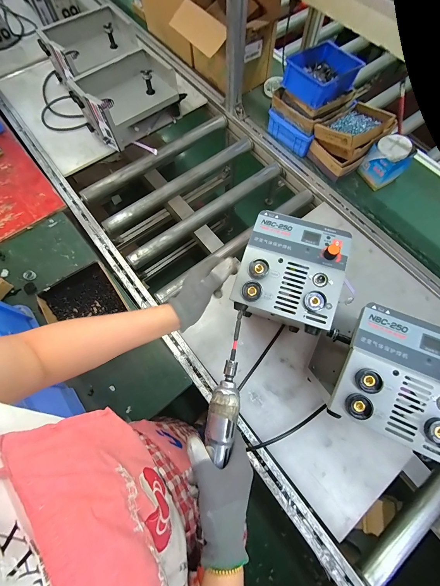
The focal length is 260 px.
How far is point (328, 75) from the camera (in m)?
0.713
